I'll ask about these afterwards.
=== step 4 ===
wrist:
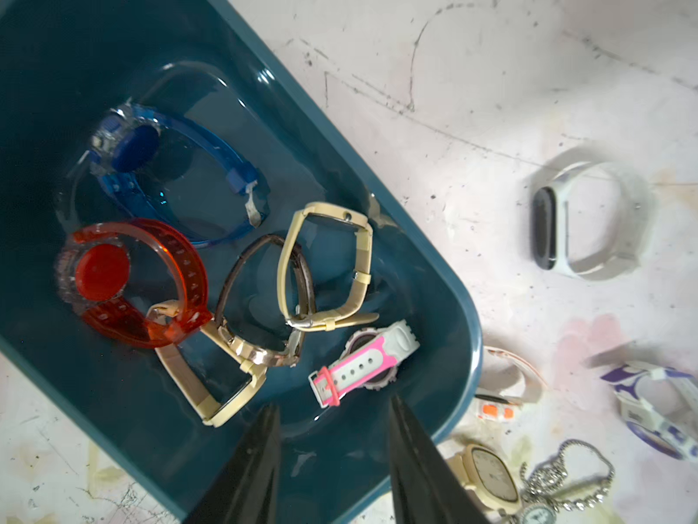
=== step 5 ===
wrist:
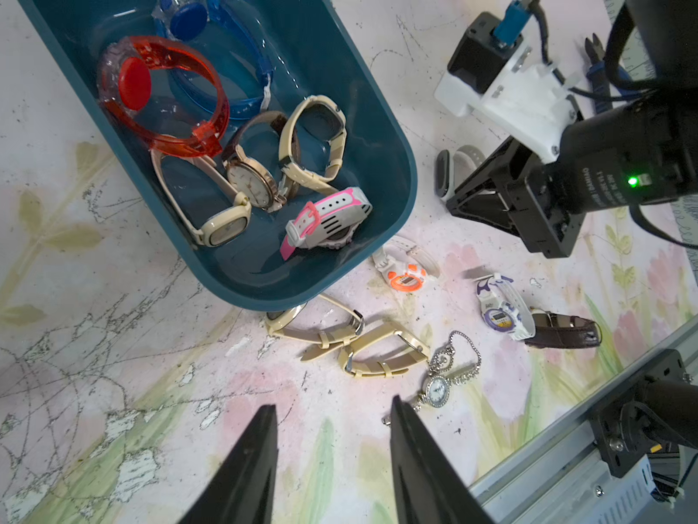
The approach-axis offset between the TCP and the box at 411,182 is 0.15 m.
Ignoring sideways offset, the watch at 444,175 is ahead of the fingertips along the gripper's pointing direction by 0.23 m.
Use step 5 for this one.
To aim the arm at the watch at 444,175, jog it 0.11 m right and 0.02 m up.
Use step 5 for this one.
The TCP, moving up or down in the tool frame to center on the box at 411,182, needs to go 0.04 m up.
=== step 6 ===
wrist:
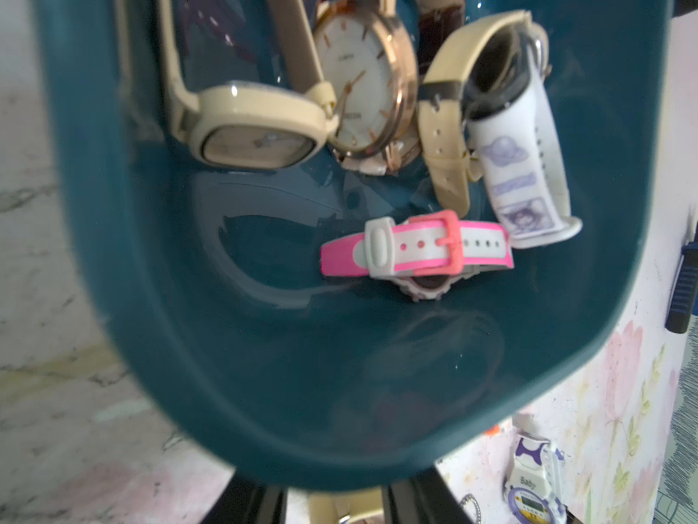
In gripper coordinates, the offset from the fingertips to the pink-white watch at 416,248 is 0.03 m right, 0.05 m up and 0.02 m forward.
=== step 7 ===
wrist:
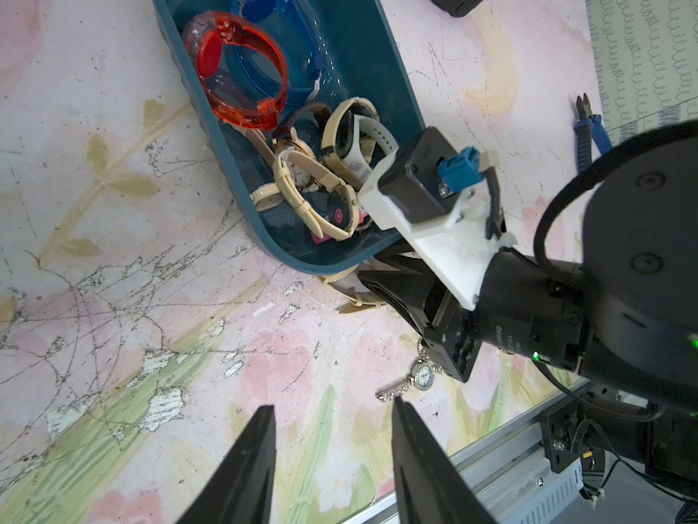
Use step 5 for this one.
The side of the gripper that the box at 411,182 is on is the right.
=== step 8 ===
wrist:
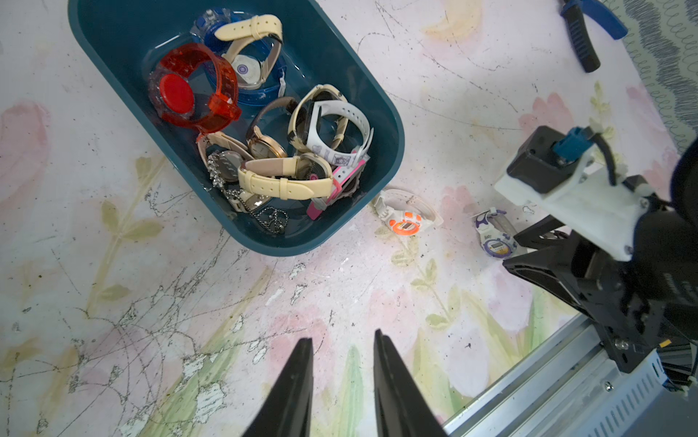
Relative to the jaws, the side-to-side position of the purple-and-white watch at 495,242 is 0.17 m right.
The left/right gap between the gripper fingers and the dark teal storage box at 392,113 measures 0.04 m right.
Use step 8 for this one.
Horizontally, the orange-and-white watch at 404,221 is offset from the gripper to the right.
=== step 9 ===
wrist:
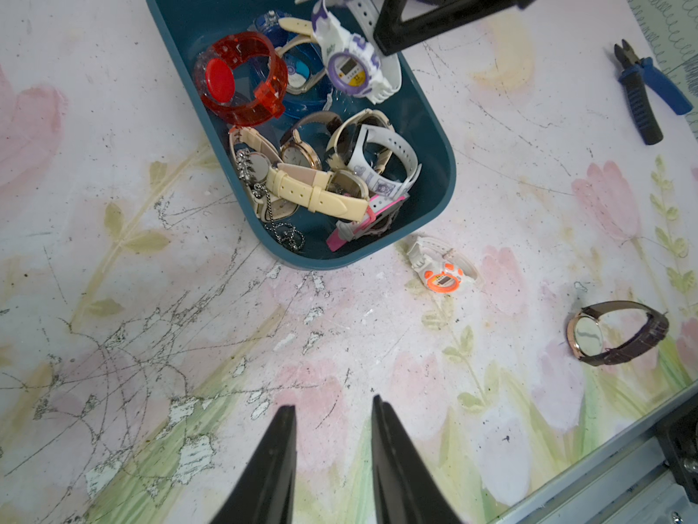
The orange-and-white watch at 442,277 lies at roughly 0.25 m from the camera.
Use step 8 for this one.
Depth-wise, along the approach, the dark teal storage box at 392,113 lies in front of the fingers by 0.16 m.
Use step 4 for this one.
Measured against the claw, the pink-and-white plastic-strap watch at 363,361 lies right.
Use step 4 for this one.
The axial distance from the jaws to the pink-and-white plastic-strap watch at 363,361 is 0.05 m.
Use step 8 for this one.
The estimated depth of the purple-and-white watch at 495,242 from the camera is 0.27 m.
